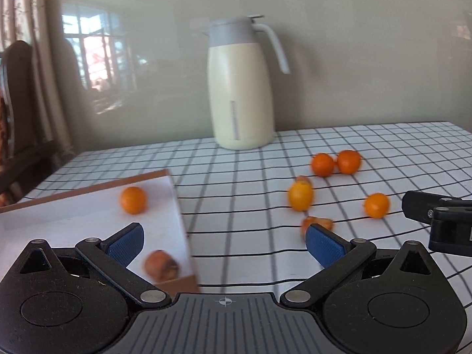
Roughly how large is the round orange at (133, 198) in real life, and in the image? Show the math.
Real size ≈ 3.8 cm
Opposite edges: (133, 186), (133, 214)
Size in the image = 214 - 186 = 28 px
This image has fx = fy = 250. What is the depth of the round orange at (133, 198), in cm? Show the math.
Distance from the camera = focal length * real size / size in the image = 250 * 3.8 / 28 = 33.9 cm
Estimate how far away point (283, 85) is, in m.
0.587
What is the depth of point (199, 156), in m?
0.516
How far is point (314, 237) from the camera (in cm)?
12.5
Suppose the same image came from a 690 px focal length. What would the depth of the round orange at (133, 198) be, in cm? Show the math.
Distance from the camera = focal length * real size / size in the image = 690 * 3.8 / 28 = 93.6 cm
